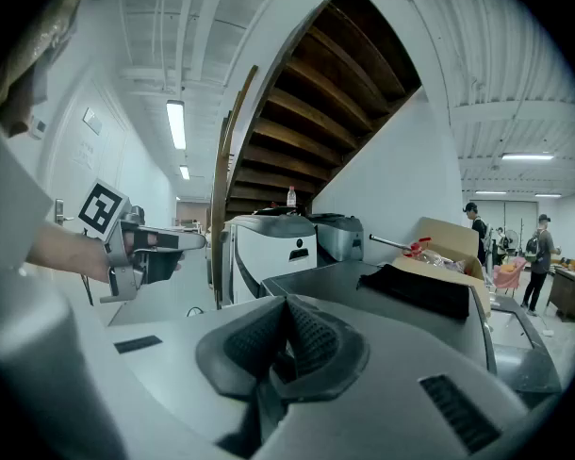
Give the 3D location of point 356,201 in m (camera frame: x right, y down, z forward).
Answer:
(0.803, -0.331, 1.533)

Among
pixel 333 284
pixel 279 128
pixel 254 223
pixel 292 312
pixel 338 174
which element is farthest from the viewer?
pixel 338 174

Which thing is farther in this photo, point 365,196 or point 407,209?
point 365,196

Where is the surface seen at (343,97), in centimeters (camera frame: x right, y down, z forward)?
(47.9, -113.5, 89.9)

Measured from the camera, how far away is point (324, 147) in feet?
4.617

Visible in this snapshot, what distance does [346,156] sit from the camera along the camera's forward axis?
1534 millimetres

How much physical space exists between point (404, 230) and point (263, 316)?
1575mm

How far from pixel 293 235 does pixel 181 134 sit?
2181 millimetres

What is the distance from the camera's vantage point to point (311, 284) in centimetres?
44.9

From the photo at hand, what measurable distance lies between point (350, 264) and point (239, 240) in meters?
0.626

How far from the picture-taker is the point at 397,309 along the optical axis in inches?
10.84

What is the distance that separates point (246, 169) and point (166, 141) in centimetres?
227.2

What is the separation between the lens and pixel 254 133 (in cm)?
102.2

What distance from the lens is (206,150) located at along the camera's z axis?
102.01 inches

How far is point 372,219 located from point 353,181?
1.639 ft

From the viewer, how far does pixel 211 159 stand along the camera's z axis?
3.016 meters

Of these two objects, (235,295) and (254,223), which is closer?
(254,223)

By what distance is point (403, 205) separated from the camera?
1.142 meters

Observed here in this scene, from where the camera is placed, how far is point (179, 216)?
163.12 inches

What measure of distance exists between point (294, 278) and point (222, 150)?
1636 millimetres

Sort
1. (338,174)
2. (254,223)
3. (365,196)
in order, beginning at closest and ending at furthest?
(254,223) < (365,196) < (338,174)

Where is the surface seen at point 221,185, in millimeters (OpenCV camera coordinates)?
(-761, -509, 1503)

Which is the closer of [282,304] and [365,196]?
[282,304]
